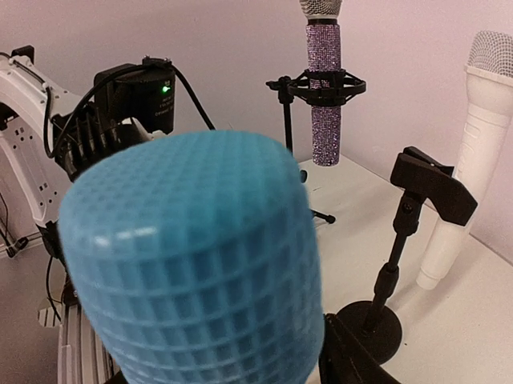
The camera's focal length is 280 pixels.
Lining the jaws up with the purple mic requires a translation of eight centimetres right and fifteen centimetres up.
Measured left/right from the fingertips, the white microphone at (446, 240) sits seventeen centimetres right.
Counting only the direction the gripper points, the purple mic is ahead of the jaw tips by twenty-six centimetres.
